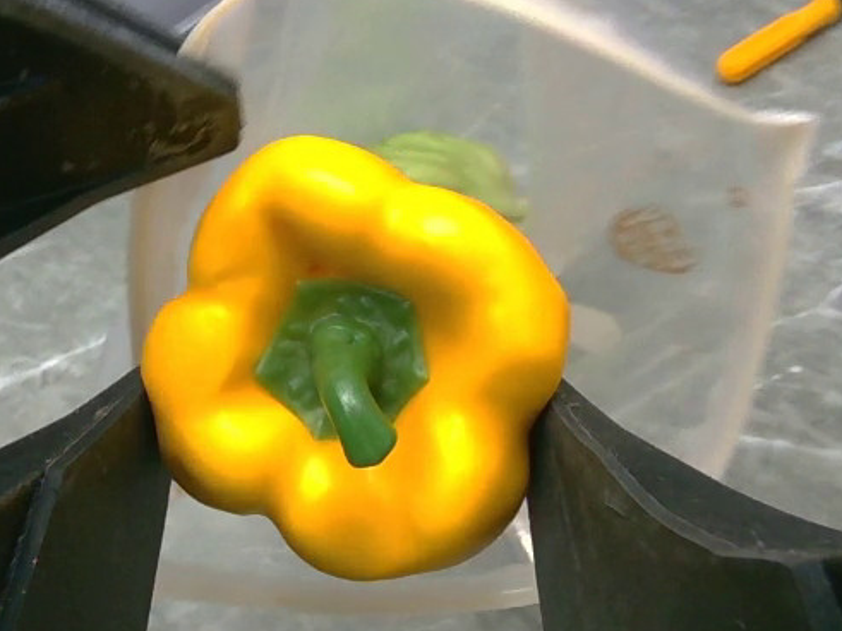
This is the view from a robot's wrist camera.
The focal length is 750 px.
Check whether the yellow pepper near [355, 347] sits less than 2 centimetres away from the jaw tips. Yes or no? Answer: No
